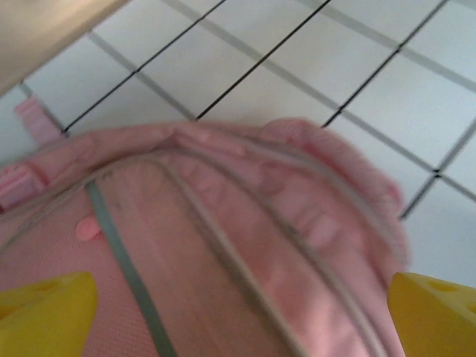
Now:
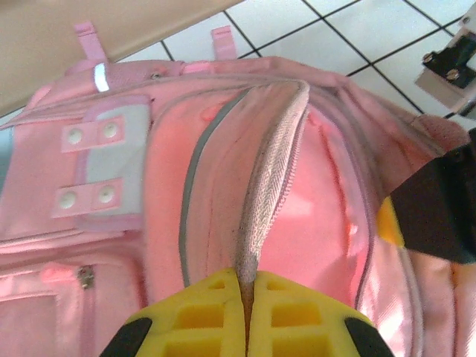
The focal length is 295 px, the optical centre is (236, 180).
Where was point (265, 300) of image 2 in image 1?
moved
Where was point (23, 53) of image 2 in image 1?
out of view
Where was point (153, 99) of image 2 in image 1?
out of view
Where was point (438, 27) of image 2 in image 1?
[258, 60]
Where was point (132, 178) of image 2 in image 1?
out of view
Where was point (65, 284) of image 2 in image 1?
out of view
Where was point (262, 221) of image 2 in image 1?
moved
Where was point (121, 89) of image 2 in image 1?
out of view
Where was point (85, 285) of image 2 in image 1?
out of view
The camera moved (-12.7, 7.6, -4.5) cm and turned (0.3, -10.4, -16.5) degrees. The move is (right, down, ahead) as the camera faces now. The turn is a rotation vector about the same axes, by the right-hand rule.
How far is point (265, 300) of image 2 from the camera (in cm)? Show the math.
In image 1: it moved, so can't triangulate
Depth ≈ 7.1 cm
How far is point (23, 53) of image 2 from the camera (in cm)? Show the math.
In image 1: out of view, so can't triangulate
Depth ≈ 37.8 cm
